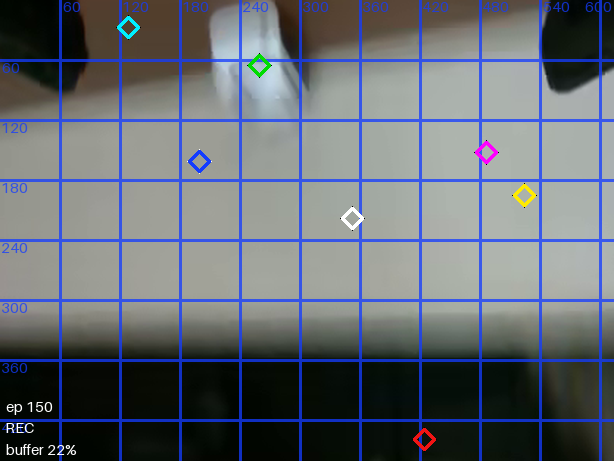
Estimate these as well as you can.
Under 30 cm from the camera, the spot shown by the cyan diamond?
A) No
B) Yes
A
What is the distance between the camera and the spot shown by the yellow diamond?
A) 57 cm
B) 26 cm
A
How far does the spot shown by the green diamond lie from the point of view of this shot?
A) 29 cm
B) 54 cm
B
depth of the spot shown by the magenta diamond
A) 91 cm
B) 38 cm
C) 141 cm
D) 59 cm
D
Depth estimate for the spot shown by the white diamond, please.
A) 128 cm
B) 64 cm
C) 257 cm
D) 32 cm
B
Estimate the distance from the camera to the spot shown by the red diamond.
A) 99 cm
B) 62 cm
B
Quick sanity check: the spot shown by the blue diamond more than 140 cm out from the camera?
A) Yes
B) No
B
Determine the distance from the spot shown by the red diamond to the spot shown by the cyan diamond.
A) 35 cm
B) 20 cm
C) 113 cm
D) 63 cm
D
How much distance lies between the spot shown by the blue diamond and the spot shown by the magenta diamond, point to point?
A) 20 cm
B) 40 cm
B
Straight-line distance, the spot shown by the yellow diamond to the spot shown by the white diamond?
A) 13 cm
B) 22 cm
B
